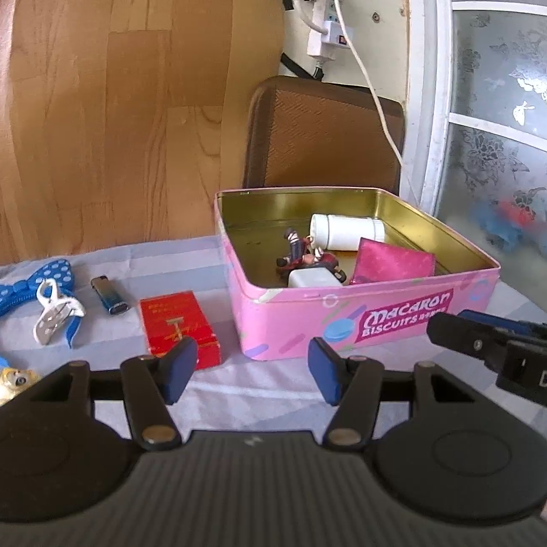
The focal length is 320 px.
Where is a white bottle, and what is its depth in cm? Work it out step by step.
Location: (334, 232)
Edge pixels: (346, 250), (348, 216)
Size in the image = sqrt((348 - 346)^2 + (250 - 216)^2) = 34 px
True size: about 4.8 cm
Depth = focal length * true size / size in the image = 320 * 4.8 / 34 = 45.2 cm
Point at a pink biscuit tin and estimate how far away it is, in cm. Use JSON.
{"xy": [278, 318], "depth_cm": 23.8}
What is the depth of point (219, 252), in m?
0.451
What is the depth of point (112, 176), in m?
0.421
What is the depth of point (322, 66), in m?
0.462
